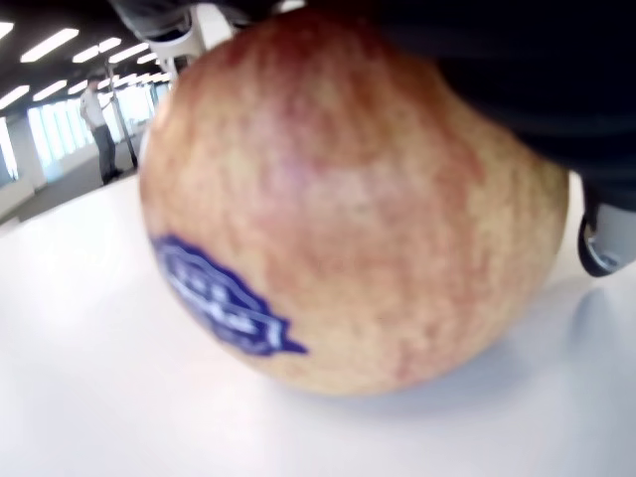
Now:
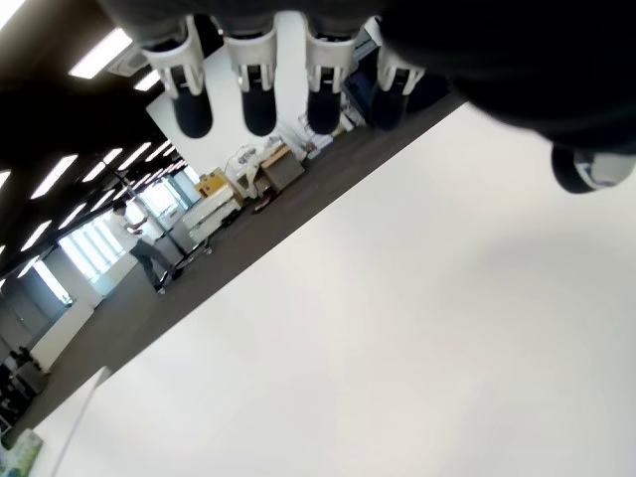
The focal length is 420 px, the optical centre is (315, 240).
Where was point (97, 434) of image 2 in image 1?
out of view
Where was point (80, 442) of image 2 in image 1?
out of view
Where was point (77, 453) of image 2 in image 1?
out of view
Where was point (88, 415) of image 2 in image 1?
out of view
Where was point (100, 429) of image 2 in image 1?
out of view
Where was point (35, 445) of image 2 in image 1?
out of view
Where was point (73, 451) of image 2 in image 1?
out of view
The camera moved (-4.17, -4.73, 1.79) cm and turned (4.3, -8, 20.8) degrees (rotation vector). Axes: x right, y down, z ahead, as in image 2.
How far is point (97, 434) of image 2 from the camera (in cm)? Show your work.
Same point in image 1: out of view, so can't triangulate
Depth by eye ~ 34.9 cm
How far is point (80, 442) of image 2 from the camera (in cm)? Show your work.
Same point in image 1: out of view, so can't triangulate
Depth by eye ~ 36.1 cm
